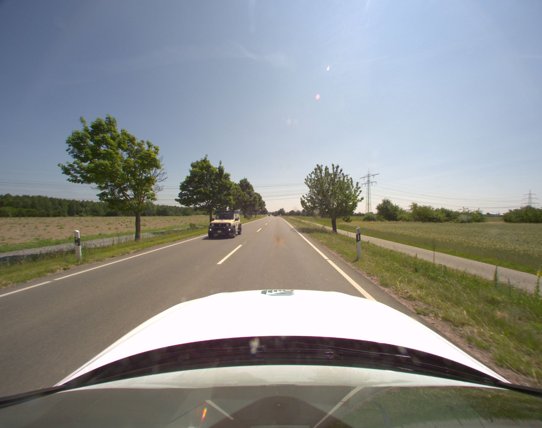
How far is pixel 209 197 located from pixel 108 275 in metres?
21.4

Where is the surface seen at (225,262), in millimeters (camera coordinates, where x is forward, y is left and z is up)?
(6386, 1560, -1552)

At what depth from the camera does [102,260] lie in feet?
22.5

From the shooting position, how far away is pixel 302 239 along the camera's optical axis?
11.8 metres

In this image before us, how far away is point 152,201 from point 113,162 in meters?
4.13

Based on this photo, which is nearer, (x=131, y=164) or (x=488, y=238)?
(x=131, y=164)

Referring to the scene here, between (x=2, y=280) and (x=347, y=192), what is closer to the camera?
(x=2, y=280)

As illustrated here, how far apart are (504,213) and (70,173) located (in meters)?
83.1

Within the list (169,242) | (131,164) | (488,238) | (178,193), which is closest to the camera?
(169,242)

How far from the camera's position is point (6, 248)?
42.0ft

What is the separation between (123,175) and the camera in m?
13.8

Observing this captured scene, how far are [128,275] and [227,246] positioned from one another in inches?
188

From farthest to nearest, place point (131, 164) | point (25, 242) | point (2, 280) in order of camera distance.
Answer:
1. point (25, 242)
2. point (131, 164)
3. point (2, 280)

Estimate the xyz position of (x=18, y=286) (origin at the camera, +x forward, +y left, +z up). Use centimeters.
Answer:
(443, 561, -159)

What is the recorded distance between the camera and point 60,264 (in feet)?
20.1

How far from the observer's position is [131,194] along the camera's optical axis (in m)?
14.9

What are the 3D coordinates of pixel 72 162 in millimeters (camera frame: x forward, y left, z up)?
(12931, 12902, 3137)

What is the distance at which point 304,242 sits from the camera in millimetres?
10511

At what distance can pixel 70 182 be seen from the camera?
1239 cm

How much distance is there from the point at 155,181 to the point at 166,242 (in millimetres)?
3871

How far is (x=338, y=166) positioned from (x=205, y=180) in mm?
16864

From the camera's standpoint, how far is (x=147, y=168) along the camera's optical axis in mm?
12235

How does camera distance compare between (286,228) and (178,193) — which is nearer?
(286,228)
